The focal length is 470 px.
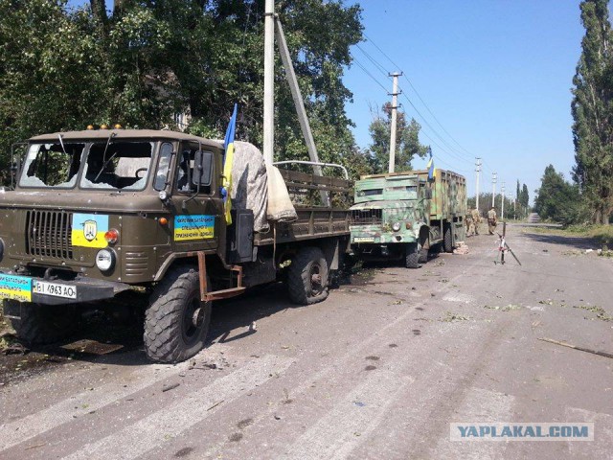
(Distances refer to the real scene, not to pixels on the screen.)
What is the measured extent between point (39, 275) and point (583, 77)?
38.0m

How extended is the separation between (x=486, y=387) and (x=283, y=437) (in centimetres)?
209

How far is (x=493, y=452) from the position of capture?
3.29 m

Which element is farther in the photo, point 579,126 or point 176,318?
point 579,126

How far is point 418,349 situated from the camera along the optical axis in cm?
556

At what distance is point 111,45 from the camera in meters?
9.78

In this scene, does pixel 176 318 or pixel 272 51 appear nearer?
pixel 176 318

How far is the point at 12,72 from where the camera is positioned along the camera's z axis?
9.15 m

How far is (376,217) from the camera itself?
12.6m

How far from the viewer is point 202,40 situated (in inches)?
431

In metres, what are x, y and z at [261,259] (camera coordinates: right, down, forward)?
(-0.64, 0.41, 6.61)

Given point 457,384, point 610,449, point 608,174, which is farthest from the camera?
point 608,174

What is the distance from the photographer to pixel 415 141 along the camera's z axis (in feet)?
131

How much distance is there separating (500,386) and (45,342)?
487 cm

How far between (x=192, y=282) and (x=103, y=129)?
6.68 ft

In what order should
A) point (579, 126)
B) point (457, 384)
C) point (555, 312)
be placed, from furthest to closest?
1. point (579, 126)
2. point (555, 312)
3. point (457, 384)

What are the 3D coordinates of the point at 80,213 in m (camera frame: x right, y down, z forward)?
(-2.18, -0.16, 4.57)

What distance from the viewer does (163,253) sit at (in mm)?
4742

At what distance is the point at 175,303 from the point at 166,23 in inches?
289

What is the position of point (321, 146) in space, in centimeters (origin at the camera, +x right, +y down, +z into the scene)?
(46, -258, 1452)

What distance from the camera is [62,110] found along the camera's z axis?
947cm

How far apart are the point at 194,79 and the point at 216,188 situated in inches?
274

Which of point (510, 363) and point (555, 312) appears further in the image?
point (555, 312)
